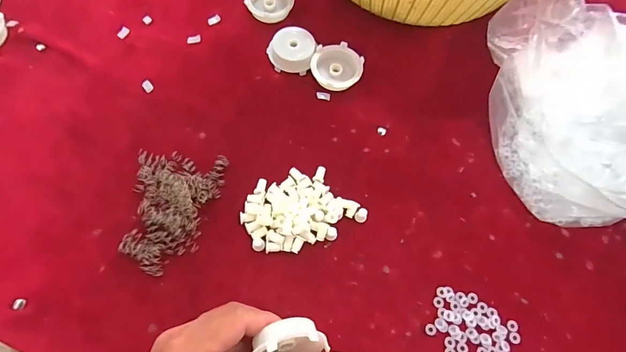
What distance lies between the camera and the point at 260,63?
1.362 ft

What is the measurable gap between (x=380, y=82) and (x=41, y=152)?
0.372 m

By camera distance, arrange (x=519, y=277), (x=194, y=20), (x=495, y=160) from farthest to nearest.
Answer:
(x=194, y=20) → (x=495, y=160) → (x=519, y=277)

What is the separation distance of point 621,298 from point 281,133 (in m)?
0.366

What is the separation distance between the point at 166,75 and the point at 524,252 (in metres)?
0.422

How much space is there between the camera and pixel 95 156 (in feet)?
1.230

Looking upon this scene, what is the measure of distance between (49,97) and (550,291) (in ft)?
1.810

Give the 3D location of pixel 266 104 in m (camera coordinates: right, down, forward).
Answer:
(-0.051, -0.079, 0.396)

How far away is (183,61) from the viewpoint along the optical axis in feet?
1.364

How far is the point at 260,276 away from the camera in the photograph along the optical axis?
327 mm

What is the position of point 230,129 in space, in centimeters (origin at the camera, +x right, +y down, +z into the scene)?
(-8.8, -5.0, 38.2)

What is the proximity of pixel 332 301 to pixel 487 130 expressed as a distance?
0.252 meters

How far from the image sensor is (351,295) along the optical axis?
1.063ft

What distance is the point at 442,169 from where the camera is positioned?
0.380m

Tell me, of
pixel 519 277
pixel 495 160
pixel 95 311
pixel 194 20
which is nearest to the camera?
pixel 95 311

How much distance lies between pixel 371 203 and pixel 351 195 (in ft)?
0.070

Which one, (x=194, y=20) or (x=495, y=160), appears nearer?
(x=495, y=160)

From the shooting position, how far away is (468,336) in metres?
0.316

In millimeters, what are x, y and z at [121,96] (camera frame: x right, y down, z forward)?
(-212, -88, 396)

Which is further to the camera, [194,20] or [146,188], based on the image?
[194,20]

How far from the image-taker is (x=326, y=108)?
1.319 feet

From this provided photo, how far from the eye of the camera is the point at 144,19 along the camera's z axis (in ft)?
1.403

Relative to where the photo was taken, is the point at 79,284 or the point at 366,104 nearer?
the point at 79,284
